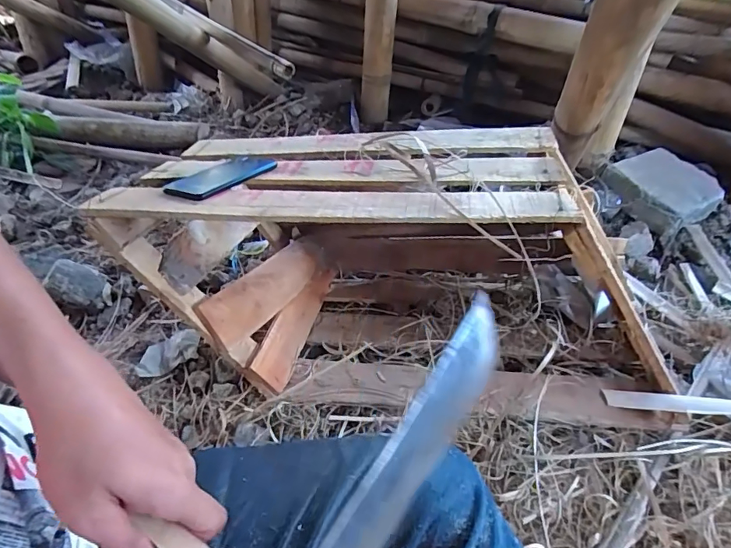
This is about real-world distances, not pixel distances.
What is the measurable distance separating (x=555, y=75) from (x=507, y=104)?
5.86 inches

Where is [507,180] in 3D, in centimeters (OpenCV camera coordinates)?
(18.4, -12.2, 59.3)

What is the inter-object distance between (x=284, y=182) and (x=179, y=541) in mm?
458

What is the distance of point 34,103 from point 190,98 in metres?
0.462

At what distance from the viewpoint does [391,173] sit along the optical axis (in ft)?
2.068

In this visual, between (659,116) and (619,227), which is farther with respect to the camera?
(659,116)

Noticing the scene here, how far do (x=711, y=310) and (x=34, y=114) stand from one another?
179.5 centimetres

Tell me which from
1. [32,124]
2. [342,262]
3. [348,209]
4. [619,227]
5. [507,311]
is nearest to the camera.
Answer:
[348,209]

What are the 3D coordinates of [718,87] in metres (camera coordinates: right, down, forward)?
(0.897, -0.475, 1.160)

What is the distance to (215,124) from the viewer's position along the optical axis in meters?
1.454

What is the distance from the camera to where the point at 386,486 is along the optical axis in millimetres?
282

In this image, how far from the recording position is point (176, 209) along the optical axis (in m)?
0.558

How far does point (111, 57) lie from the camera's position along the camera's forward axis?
1.781 metres

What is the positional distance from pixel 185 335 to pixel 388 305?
0.371 meters

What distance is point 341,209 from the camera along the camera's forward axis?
0.540 m

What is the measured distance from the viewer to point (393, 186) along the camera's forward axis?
594 mm

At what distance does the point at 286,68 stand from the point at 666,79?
37.76 inches

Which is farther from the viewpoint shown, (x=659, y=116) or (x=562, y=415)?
(x=659, y=116)

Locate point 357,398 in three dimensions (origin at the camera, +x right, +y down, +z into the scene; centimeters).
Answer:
(-1.2, 19.3, 70.4)

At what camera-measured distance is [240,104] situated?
1.551 metres

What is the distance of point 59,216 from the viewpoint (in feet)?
3.602

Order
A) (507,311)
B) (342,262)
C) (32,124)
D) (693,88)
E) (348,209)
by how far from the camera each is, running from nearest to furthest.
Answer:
(348,209) → (507,311) → (342,262) → (693,88) → (32,124)
